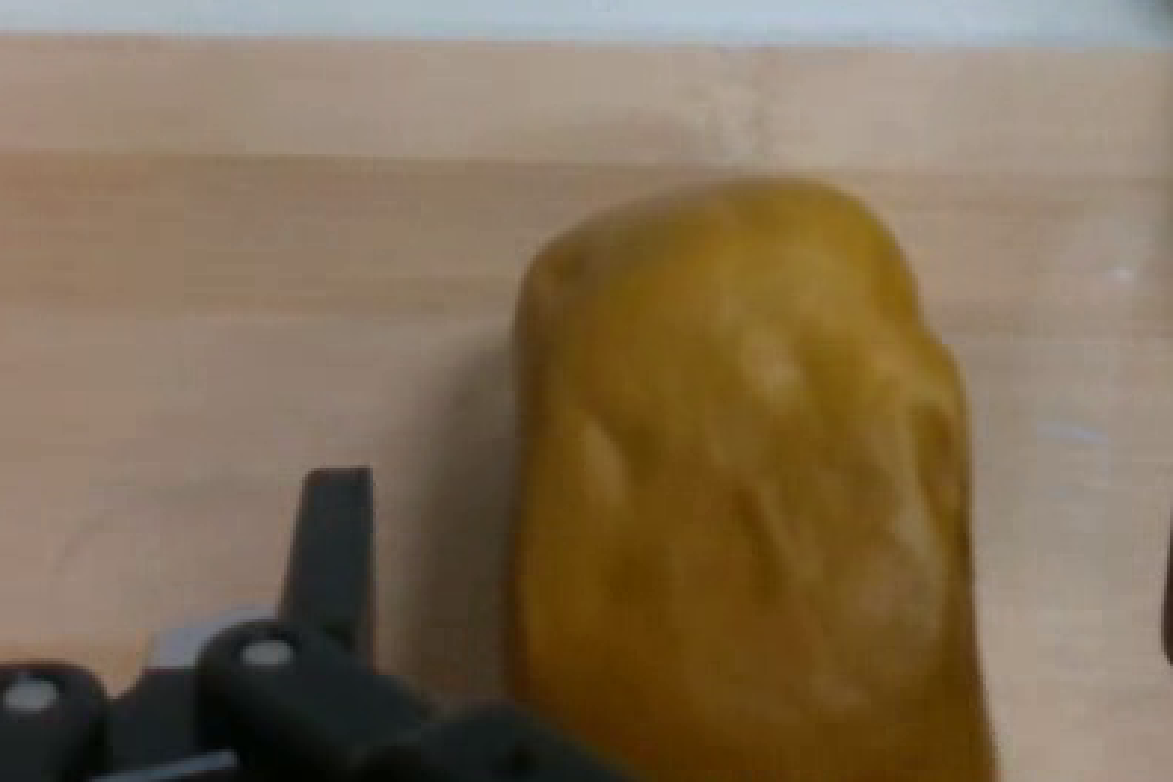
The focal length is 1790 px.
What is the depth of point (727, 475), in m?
0.206
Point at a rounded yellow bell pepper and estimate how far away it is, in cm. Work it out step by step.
Position in the image: (742, 593)
Edge pixels: (519, 501), (966, 486)
Apparent span = sqrt((966 - 519)^2 + (501 - 486)^2) = 447 px
Real span ≈ 5.2 cm
Depth = focal length * real span / apparent span = 1790 * 5.2 / 447 = 20.8 cm
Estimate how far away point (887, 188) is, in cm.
27.4
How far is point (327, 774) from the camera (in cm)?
11.8
